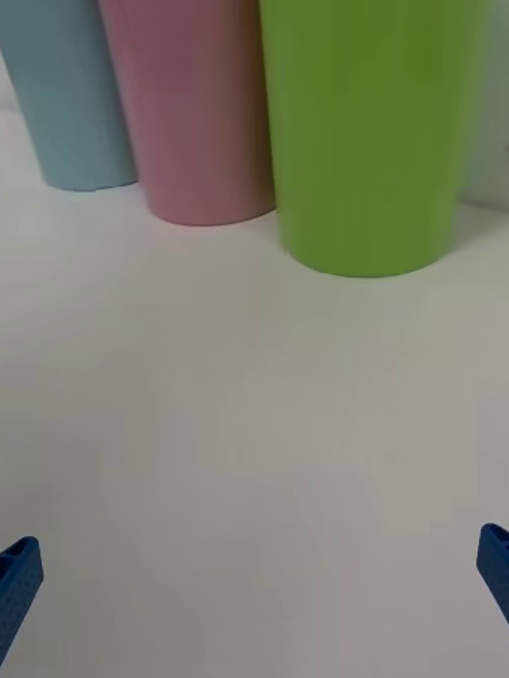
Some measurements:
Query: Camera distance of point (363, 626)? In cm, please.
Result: roughly 24.4 cm
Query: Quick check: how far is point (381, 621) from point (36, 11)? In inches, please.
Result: roughly 22.6 in
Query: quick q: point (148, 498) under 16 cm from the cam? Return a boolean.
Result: false
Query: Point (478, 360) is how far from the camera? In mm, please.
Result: roughly 379 mm
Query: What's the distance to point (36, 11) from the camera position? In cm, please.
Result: roughly 54.7 cm
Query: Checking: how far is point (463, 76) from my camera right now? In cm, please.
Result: roughly 39.7 cm
